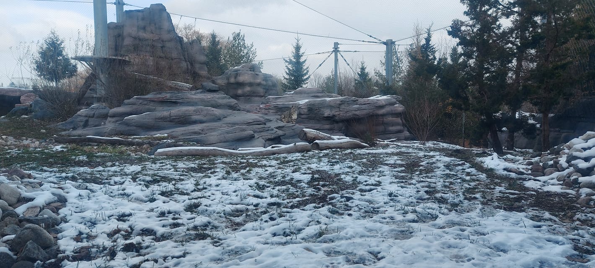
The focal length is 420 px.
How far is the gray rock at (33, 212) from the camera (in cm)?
391.4
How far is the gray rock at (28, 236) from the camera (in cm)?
323.8
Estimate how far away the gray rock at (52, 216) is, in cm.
385.5
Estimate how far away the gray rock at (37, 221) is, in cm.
370.7
